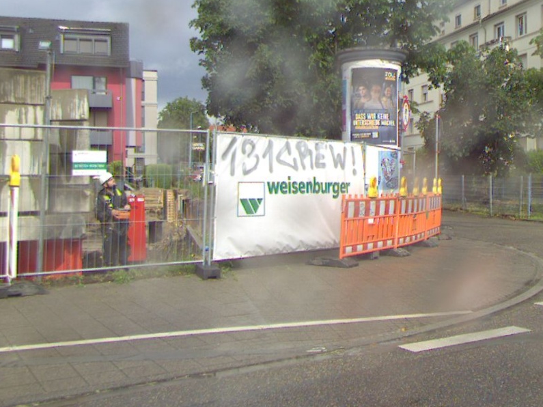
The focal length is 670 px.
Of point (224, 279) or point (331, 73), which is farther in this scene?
point (331, 73)

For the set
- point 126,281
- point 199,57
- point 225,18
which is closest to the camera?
point 126,281

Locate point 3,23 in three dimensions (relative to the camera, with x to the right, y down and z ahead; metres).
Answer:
(-20.33, -13.23, 52.03)

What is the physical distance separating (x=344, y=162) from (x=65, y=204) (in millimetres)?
4582

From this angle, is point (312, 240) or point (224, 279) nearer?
point (224, 279)

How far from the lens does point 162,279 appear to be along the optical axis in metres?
9.25

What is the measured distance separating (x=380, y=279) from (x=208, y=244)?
342 cm

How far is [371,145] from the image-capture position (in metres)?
14.8

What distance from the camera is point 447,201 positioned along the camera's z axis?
100 feet

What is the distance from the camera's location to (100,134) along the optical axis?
52.3m

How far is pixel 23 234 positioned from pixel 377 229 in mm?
5848

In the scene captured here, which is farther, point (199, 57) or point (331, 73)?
point (199, 57)

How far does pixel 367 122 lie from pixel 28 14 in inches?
1952

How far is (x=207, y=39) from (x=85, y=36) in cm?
2726

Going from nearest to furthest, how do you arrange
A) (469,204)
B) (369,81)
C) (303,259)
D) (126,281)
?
1. (126,281)
2. (303,259)
3. (369,81)
4. (469,204)

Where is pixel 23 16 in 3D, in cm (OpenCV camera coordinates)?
(-2048, -1499, 5665)

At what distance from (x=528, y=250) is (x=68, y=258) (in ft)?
27.2

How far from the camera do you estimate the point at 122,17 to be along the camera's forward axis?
58965mm

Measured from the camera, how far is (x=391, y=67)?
14737 millimetres

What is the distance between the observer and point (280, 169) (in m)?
10.4

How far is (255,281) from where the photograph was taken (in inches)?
397

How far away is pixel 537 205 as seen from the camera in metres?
27.7

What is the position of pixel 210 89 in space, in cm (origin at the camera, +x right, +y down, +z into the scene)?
(-294, -543, 3312)
